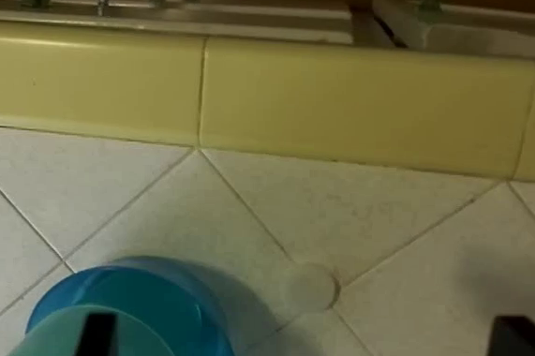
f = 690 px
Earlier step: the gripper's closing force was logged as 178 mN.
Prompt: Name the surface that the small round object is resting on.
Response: The small round object is resting on the white tiled surface.

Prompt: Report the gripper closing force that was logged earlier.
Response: The gripper closing force logged earlier was 178 mN.

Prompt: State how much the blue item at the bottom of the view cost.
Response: The photo can't show what the blue item cost, so I can't tell.

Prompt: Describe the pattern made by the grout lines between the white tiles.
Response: Crossing diagonal lines

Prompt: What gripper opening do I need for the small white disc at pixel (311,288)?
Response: ~0.029 m

